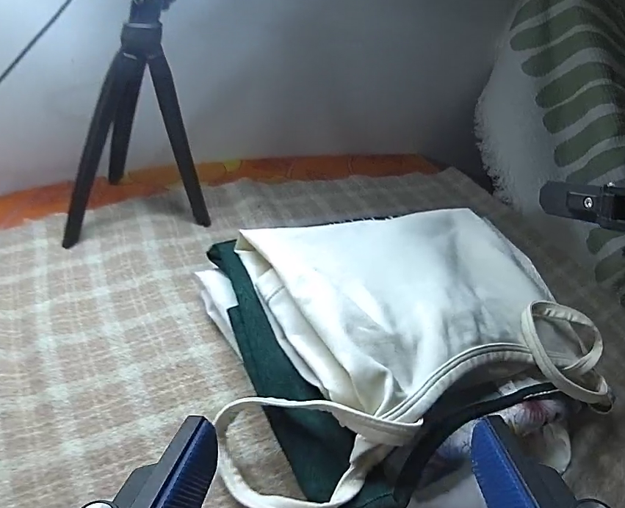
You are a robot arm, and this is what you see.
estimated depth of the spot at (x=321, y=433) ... 19 centimetres
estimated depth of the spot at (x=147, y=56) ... 30 centimetres
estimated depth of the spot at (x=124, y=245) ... 35 centimetres
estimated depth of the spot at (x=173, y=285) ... 32 centimetres
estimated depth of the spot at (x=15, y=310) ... 27 centimetres
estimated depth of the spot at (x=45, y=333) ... 26 centimetres
